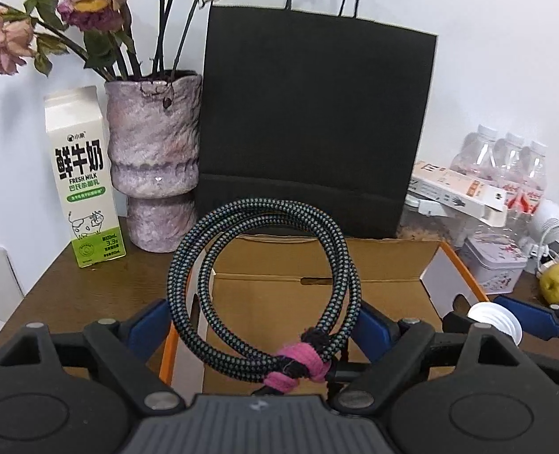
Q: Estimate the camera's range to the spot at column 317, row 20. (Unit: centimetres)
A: It's about 30.0 cm away.
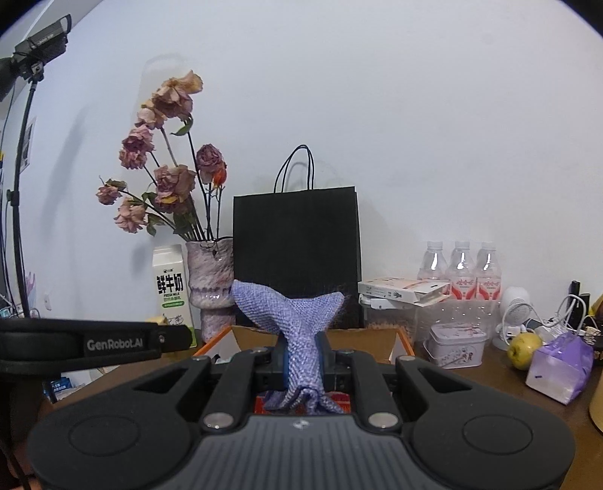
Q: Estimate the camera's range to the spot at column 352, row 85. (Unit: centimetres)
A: It's about 53.4 cm away.
